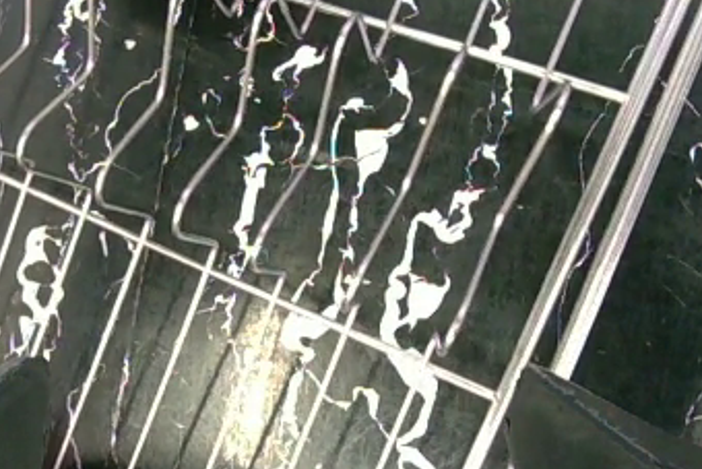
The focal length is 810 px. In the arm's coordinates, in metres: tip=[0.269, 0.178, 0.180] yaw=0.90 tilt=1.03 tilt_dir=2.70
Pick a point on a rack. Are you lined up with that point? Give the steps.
Rack: pixel (321, 374)
Where the gripper would land if it went straight down: (431, 380)
Offset right in the image ≈ -0.043 m
Offset up in the image ≈ 0.003 m
Image right, in the arm's axes = (cos(yaw), sin(yaw)) = (cos(0.90), sin(0.90)) = (0.622, 0.783)
Image up, in the arm's axes = (-sin(yaw), cos(yaw)) = (-0.783, 0.622)
Move = offset right * image right + offset up * image up = -0.043 * (0.622, 0.783) + 0.003 * (-0.783, 0.622) = (-0.029, -0.032) m
Goal = tip + move = (0.269, 0.178) + (-0.029, -0.032) = (0.240, 0.146) m
Distance to move = sqrt((-0.029)^2 + (-0.032)^2) = 0.043 m
Lined up (within 0.02 m)? 0.043 >= 0.02, so no
